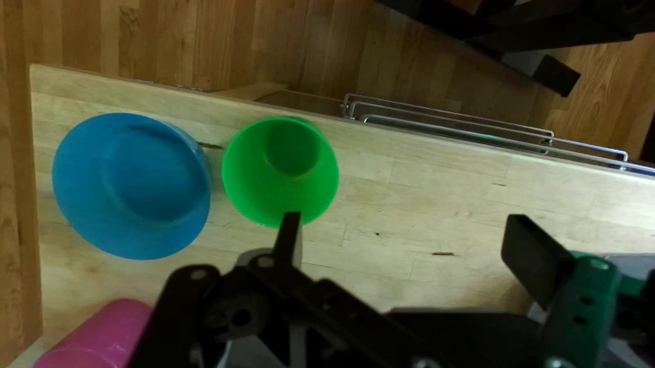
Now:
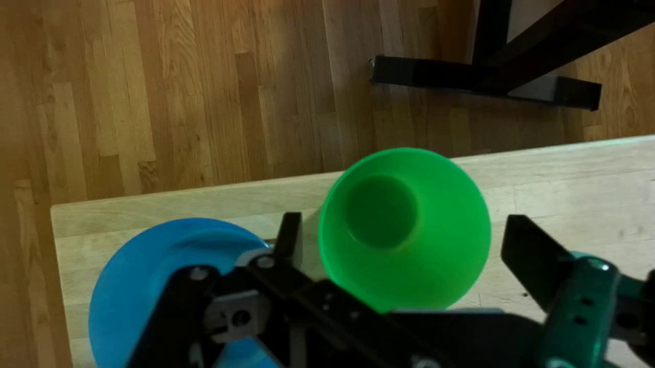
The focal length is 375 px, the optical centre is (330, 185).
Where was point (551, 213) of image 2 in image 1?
[414, 185]
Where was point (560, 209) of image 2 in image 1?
[421, 184]
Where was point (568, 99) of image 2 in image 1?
[546, 80]
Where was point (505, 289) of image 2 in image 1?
[365, 226]
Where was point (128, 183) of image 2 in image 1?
[106, 26]
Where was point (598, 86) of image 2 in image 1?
[577, 75]
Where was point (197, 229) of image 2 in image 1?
[148, 120]
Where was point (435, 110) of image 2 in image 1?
[426, 48]
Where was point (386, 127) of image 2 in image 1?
[374, 50]
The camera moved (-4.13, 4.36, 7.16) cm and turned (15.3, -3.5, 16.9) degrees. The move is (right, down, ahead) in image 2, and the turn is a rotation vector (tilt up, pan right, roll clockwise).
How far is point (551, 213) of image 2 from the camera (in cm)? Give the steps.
In image 1: (414, 185)
Lens distortion: small
With the camera's turn undone = (414, 185) rotated by (-15.3, 3.5, -16.9) degrees = (452, 257)
Disparity in x = 452 - 551 = -99 px
Pixels from centre = 452 - 330 = 122 px
Depth = (focal length * move right - pixels from centre * move ahead) / disparity = (375 * (-4.13) - 122 * 7.16) / (-99) = (-1548.75 - 873.52) / (-99) = -2422.27 / (-99) = 24.5 cm
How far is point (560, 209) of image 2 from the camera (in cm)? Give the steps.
In image 1: (421, 184)
Lens distortion: small
With the camera's turn undone = (421, 184) rotated by (-15.3, 3.5, -16.9) degrees = (459, 254)
Disparity in x = 459 - 560 = -101 px
Pixels from centre = 459 - 330 = 129 px
Depth = (focal length * move right - pixels from centre * move ahead) / disparity = (375 * (-4.13) - 129 * 7.16) / (-101) = (-1548.75 - 923.64) / (-101) = -2472.39 / (-101) = 24.5 cm
